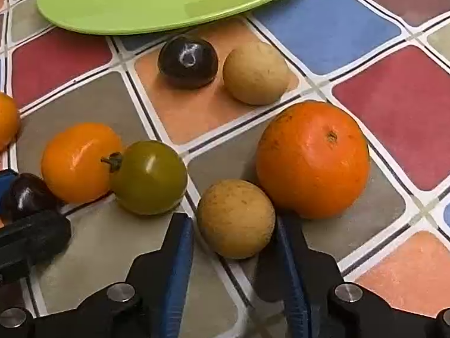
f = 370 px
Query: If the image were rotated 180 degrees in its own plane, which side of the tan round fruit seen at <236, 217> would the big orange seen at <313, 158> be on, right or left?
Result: left
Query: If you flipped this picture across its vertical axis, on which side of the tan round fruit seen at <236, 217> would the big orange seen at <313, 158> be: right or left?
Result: left
